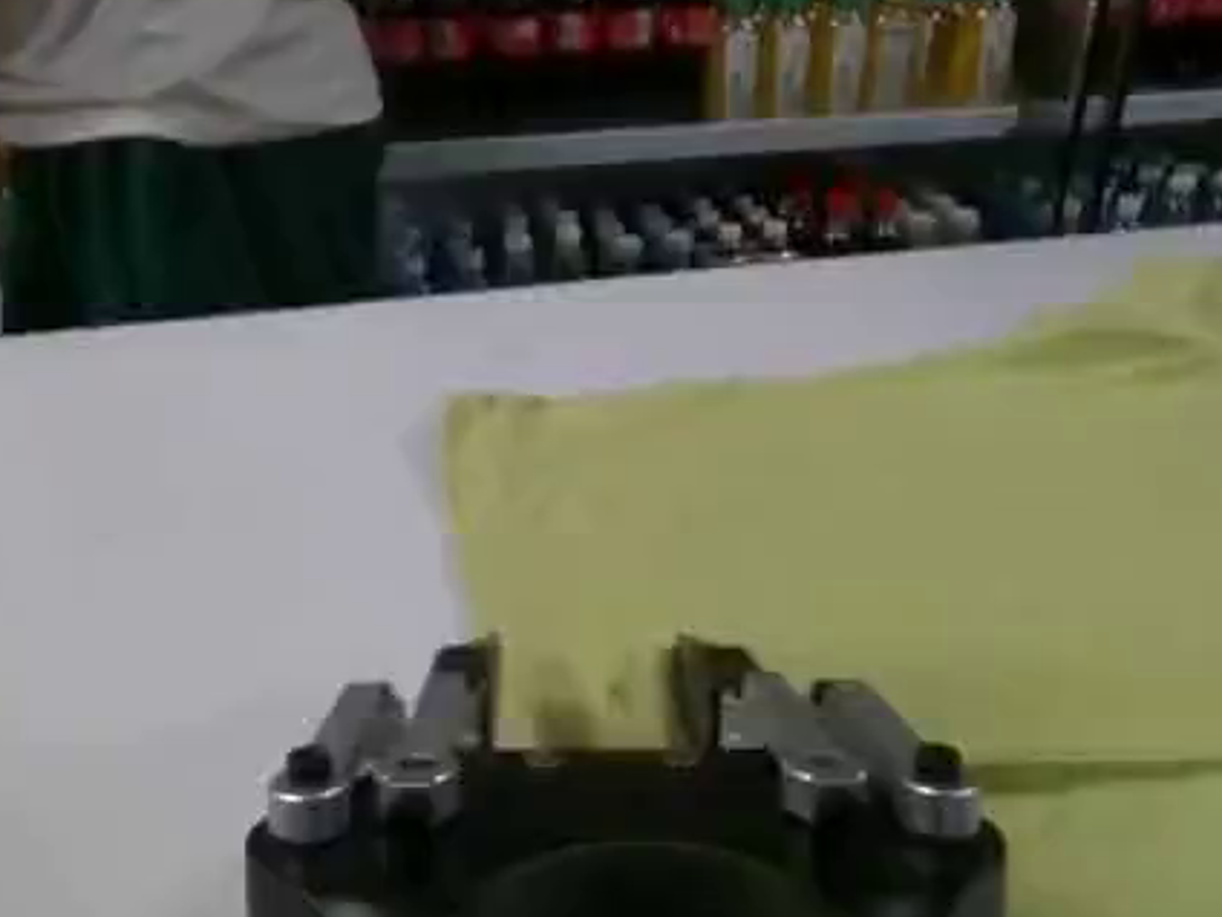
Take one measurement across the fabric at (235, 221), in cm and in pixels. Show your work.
Real size ≈ 30.9 cm
Endpoints: (11, 241), (376, 209)
Size in the image = sqrt((376 - 11)^2 + (241 - 209)^2) = 366 px
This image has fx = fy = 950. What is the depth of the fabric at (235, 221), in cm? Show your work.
Distance from the camera = focal length * real size / size in the image = 950 * 30.9 / 366 = 80.2 cm
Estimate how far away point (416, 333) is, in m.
0.48
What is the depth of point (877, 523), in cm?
31.3
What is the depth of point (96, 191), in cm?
73.3
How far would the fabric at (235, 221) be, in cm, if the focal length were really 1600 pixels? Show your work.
Distance from the camera = focal length * real size / size in the image = 1600 * 30.9 / 366 = 135.1 cm
